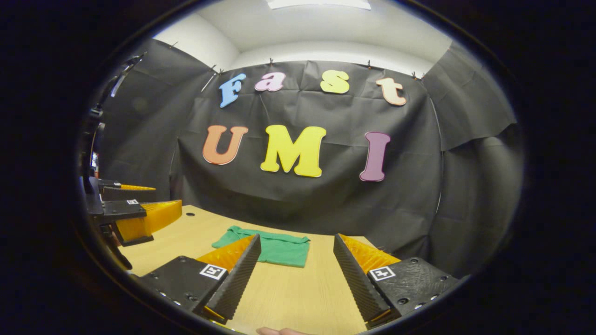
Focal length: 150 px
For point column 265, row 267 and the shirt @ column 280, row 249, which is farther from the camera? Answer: The shirt @ column 280, row 249.
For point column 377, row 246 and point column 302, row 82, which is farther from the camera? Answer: Point column 302, row 82.
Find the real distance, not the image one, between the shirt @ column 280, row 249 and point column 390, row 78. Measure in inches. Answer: ~54 in.
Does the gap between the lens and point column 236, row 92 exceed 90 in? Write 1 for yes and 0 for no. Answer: 0
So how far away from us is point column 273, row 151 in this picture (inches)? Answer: ~32 in.
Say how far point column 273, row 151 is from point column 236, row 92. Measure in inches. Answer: ~26 in.
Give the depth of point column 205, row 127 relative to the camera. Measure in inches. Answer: ~34 in.
